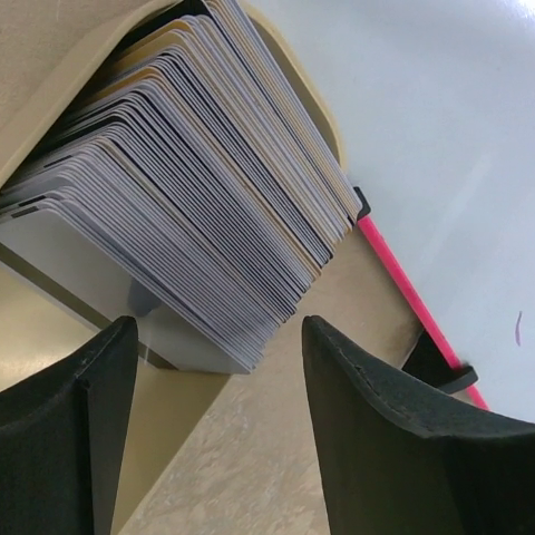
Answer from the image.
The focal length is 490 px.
- Project the fingertip-to-whiteboard at [508, 100] vector onto the approach axis: how long is it?
- Approximately 76mm
- The whiteboard at [508, 100] on the left side of the tool?
- No
